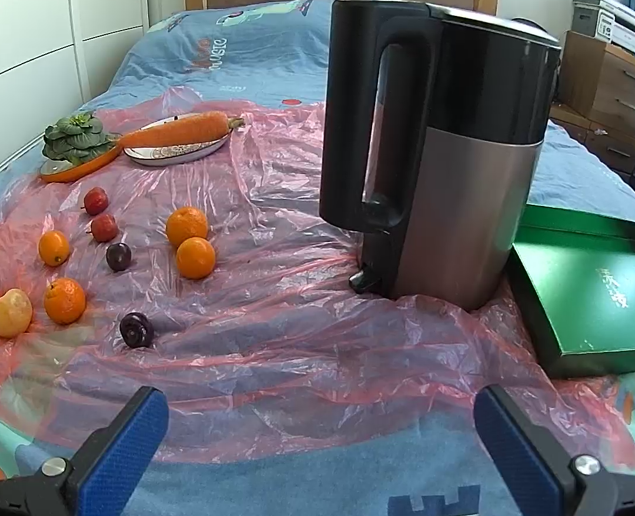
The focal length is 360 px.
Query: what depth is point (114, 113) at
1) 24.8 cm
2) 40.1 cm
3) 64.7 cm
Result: 3)
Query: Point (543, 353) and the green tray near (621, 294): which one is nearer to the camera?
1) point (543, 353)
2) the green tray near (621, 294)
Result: 1)
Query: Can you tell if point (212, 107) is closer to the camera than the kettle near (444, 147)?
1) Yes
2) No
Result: 2)
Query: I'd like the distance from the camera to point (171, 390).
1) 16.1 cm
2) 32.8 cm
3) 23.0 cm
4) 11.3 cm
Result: 3)
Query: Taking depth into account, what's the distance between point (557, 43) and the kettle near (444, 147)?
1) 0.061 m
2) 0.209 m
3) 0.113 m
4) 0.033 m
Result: 3)
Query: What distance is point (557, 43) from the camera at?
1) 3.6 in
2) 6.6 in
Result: 2)
